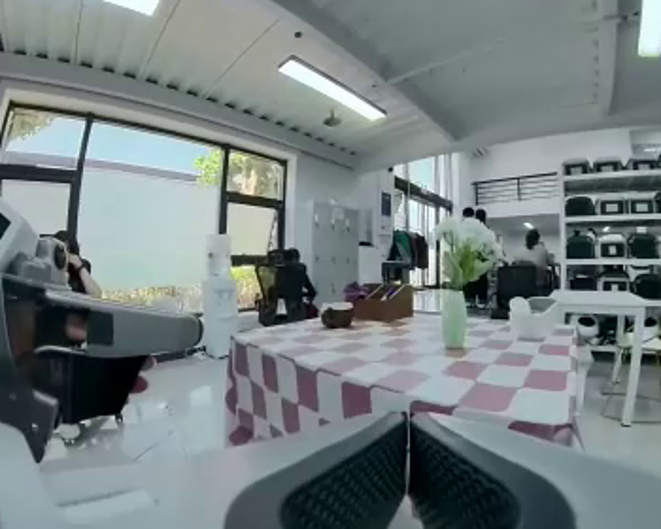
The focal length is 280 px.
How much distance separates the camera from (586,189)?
2212 millimetres

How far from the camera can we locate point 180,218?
3.51 meters

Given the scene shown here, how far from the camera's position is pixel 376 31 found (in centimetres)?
199.2

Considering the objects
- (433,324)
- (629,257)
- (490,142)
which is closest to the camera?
(433,324)

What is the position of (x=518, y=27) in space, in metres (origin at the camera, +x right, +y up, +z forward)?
(1.351, 1.955, 1.562)

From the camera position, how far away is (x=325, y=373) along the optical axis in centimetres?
49.4

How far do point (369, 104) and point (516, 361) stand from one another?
273.3 cm

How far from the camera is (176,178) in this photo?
344.2cm

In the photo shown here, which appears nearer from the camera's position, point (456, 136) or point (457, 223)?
point (457, 223)

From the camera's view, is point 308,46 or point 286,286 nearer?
point 308,46

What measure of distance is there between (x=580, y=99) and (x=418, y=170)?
3725 mm

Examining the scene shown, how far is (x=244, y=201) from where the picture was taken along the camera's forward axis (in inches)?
158.84

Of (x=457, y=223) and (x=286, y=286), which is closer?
(x=457, y=223)

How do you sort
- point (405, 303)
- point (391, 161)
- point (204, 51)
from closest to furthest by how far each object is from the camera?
point (405, 303), point (204, 51), point (391, 161)

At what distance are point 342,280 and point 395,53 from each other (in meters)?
2.91

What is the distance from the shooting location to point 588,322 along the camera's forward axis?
6.808 ft

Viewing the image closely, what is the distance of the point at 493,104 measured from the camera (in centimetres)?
274.6

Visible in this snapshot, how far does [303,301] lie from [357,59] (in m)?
2.33

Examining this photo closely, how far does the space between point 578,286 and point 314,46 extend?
3389mm

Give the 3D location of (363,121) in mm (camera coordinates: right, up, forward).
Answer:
(377, 1939, 3667)

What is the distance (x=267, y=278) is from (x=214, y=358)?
1.12 m

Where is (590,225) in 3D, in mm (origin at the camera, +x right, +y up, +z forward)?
(2577, 430, 2096)

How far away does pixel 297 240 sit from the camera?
13.255 feet
